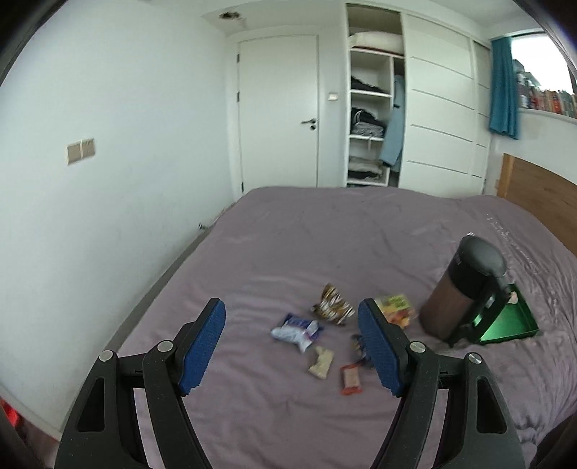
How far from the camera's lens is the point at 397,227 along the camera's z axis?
85.0 cm

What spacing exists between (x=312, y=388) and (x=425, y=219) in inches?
36.22

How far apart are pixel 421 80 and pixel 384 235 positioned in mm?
1340

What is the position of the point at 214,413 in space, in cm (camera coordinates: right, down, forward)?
(-12.4, 28.8, 27.5)

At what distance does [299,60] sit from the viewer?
158.5 centimetres

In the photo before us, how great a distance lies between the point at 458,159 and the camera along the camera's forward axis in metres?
1.31

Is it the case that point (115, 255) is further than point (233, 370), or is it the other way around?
point (115, 255)

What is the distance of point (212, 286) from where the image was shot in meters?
0.57

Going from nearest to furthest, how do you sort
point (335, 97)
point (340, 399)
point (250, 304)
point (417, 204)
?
point (340, 399), point (250, 304), point (417, 204), point (335, 97)

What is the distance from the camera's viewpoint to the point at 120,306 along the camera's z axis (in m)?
0.91

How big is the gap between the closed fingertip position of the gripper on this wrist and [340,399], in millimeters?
312

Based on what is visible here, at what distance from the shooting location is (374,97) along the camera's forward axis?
4.593 feet

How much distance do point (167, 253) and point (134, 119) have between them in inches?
35.33

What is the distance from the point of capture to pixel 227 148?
2.09 meters

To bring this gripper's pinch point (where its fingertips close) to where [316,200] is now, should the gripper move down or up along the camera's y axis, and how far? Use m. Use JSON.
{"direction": "up", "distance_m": 0.255}

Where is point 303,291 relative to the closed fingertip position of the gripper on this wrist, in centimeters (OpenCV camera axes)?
(3.7, 9.0, 42.8)

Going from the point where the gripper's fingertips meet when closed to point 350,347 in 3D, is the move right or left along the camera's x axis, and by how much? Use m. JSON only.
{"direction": "right", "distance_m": 0.128}

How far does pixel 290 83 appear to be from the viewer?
5.663ft

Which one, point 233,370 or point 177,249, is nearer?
point 233,370

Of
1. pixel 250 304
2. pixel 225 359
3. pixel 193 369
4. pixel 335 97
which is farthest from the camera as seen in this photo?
pixel 335 97

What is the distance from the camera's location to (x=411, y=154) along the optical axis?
1.40 meters

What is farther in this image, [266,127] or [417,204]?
[266,127]

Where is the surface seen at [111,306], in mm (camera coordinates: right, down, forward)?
(-915, 326, 838)

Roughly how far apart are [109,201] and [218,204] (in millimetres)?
1254

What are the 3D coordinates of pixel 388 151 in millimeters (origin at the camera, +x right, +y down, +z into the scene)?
(744, -680, 1434)

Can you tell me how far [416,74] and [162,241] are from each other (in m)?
2.16

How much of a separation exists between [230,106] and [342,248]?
6.479 feet
